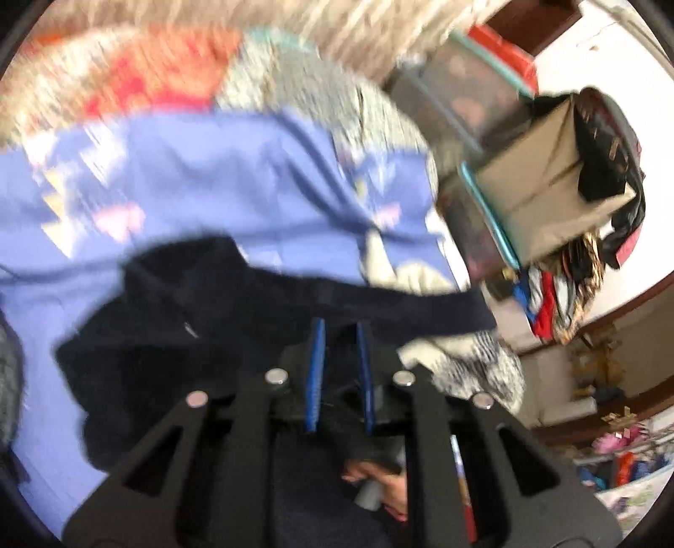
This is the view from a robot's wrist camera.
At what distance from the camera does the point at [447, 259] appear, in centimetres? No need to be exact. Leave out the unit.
71
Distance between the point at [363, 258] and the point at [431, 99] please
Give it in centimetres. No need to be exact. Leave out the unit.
74
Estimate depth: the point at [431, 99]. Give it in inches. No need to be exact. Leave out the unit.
31
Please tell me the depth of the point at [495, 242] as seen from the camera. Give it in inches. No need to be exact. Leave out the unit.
26
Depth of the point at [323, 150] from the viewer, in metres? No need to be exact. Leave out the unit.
0.41
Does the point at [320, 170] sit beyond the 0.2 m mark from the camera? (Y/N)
Y
